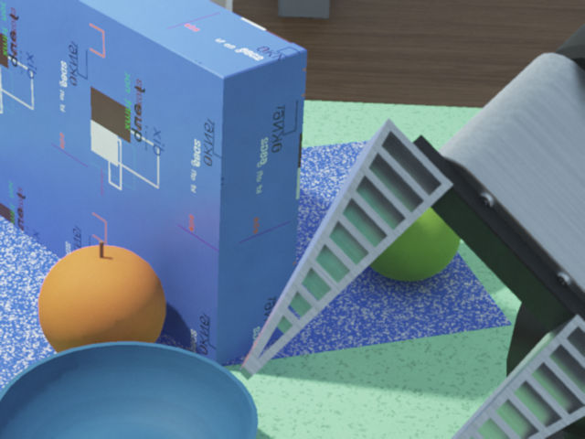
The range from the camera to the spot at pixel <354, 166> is 54.2 centimeters.
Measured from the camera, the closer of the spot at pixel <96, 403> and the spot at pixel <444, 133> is the spot at pixel <96, 403>.
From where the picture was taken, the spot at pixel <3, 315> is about 102.4 centimeters away.
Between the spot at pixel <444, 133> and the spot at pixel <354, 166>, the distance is 72.0 centimeters.
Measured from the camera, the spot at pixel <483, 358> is 100.7 centimeters away.
